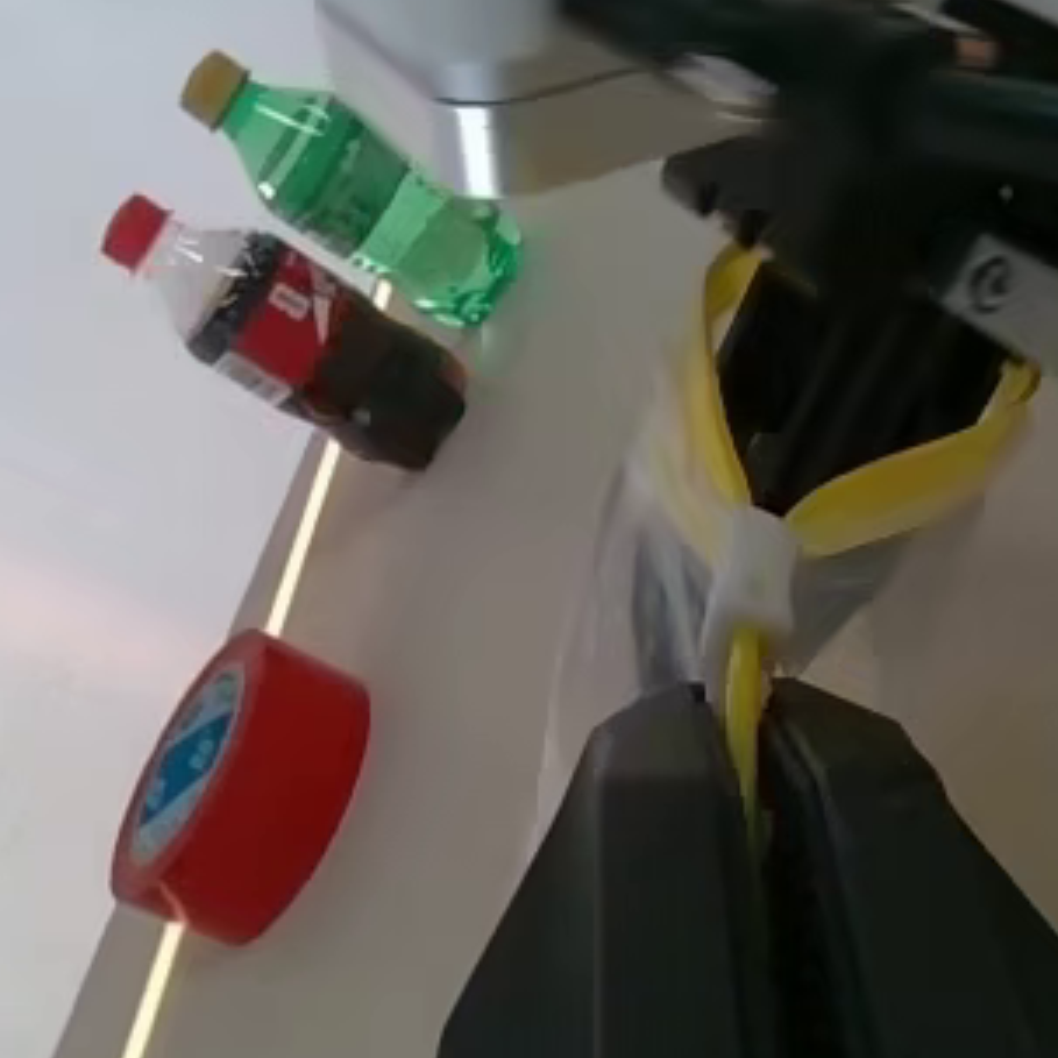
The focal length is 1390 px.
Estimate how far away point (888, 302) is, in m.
0.145
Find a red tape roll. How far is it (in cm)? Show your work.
Location: (239, 801)
Opposite edges: (181, 919), (312, 657)
Span in the image = √((312 − 181)² + (919 − 657)²) = 293 px
True span ≈ 10.4 cm
Distance = focal length × true span / span in the image = 1390 × 10.4 / 293 = 49.3 cm
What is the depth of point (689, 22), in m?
0.109
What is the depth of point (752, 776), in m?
0.085
